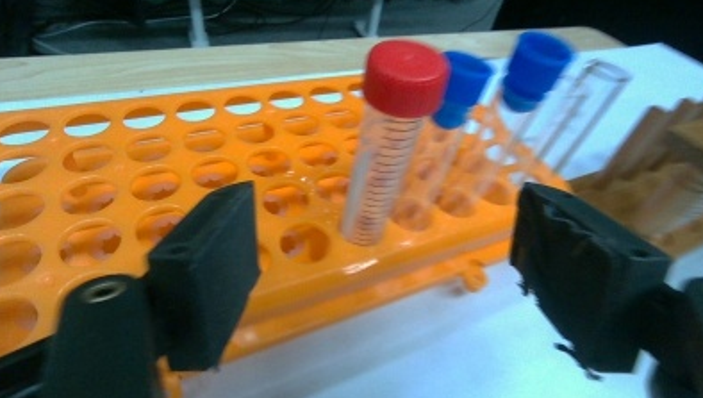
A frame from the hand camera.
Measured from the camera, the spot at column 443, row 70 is 94 millimeters away.
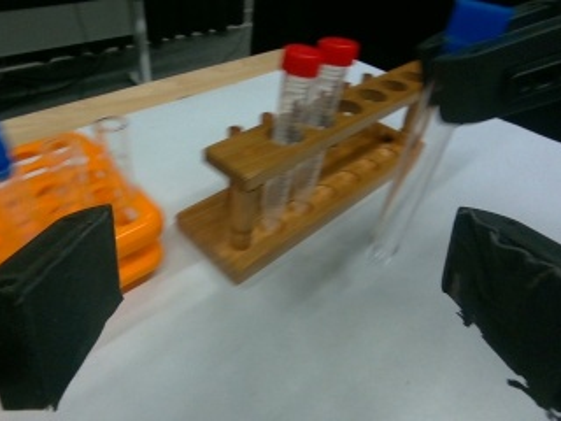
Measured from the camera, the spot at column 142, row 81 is 1742 millimeters away.
